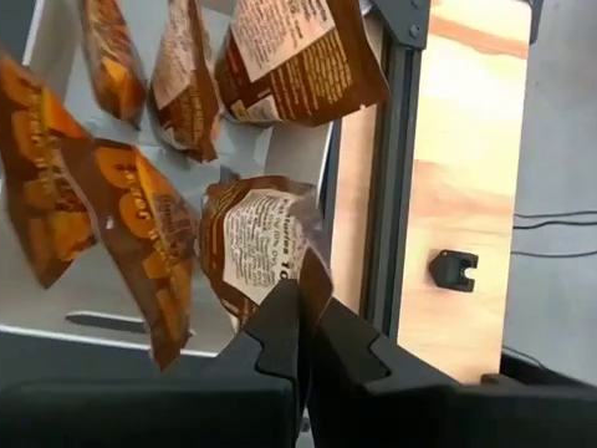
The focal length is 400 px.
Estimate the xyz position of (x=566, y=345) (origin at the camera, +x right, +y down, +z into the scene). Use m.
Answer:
(0.932, 0.424, 1.493)

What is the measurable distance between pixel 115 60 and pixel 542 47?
1.673 m

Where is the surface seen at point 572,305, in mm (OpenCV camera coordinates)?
(957, 286, 1501)

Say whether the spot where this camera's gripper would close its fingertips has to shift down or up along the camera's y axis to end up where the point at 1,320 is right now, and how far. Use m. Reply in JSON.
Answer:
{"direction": "down", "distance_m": 0.018}

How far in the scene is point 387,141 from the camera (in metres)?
0.279

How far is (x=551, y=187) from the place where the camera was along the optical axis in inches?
57.95

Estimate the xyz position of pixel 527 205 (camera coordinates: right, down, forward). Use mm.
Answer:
(769, -61, 1434)

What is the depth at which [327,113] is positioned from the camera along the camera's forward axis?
0.579ft

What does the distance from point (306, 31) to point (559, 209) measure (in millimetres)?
1588

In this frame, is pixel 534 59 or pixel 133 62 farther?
pixel 534 59

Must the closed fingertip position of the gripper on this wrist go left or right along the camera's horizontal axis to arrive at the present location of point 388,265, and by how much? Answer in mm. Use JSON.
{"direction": "right", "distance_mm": 60}

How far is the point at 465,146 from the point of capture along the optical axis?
32.0 centimetres

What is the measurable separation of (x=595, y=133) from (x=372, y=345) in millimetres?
1839

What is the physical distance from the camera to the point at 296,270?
10.5 centimetres

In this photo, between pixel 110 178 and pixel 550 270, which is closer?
pixel 110 178

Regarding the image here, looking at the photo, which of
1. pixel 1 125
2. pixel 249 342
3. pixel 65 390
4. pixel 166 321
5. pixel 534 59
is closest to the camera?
pixel 65 390

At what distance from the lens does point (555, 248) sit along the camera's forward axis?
1.474 meters

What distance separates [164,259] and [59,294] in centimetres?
9.7

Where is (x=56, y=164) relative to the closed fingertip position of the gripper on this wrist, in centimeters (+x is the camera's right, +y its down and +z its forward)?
(-7.6, -3.7, 1.0)

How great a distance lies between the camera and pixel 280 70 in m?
0.190

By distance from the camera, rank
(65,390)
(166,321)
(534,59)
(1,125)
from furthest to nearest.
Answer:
(534,59) → (166,321) → (1,125) → (65,390)

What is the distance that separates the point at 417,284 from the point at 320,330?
0.242 m

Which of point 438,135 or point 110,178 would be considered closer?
point 110,178

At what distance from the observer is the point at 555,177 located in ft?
4.852

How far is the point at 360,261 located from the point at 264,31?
0.161m

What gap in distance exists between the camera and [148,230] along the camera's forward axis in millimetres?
134

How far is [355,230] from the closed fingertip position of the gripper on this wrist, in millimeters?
178
